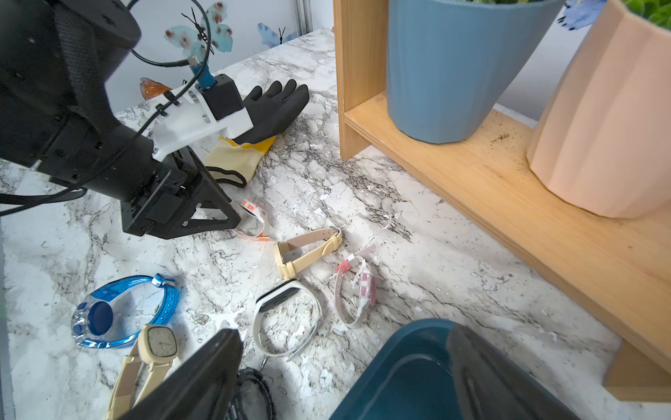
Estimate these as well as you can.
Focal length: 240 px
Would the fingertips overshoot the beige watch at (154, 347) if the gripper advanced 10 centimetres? yes
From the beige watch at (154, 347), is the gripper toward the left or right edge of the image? right
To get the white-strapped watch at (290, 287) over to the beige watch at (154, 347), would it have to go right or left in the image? left
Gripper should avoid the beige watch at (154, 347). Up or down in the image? up
